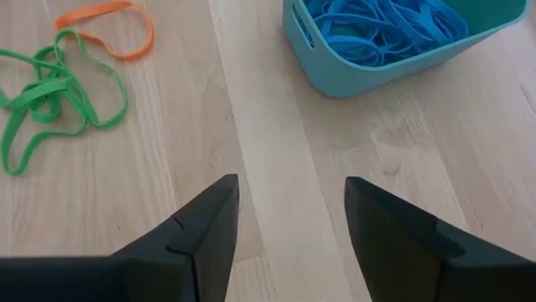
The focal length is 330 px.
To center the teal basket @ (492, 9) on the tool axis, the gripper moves 15.4 cm to the right and 5.6 cm up.
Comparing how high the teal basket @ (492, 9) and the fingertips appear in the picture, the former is higher.
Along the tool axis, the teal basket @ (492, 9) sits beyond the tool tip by 15.4 cm.
